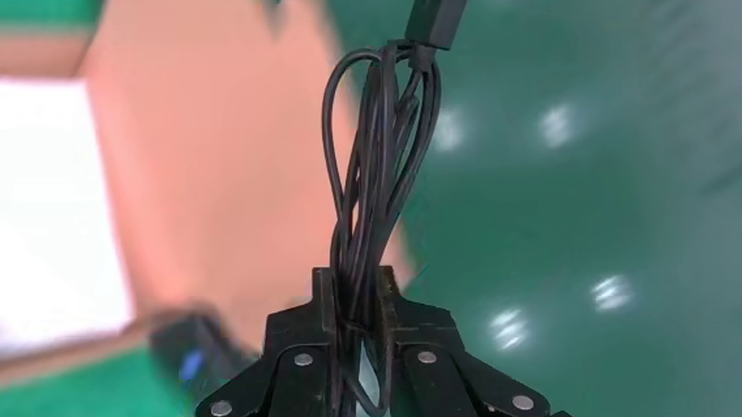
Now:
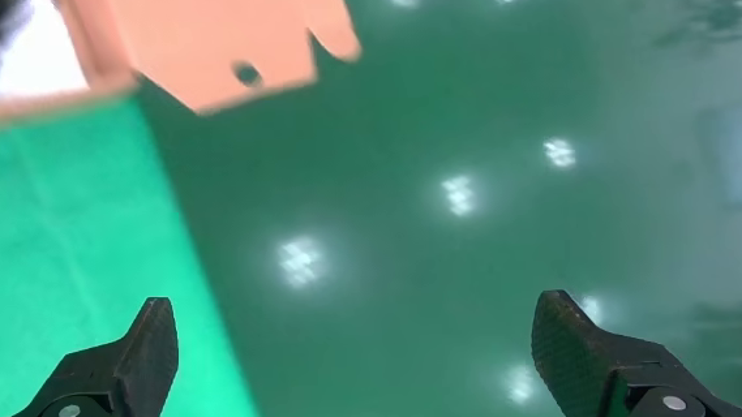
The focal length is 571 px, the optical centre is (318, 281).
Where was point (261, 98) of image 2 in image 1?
hidden
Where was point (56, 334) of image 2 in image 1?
out of view
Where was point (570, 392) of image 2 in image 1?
on the gripper
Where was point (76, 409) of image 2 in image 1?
on the gripper
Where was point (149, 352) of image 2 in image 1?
on the gripper
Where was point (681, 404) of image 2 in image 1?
on the gripper
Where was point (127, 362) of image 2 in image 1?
on the gripper
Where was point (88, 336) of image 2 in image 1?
out of view
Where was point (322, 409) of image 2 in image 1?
out of view
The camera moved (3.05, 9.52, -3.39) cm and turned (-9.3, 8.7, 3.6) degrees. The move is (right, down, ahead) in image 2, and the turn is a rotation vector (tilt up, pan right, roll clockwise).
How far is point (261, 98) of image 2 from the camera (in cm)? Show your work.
In image 1: hidden, so can't triangulate
Depth ≈ 59.0 cm
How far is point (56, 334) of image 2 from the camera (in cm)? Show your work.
In image 1: out of view, so can't triangulate
Depth ≈ 44.0 cm
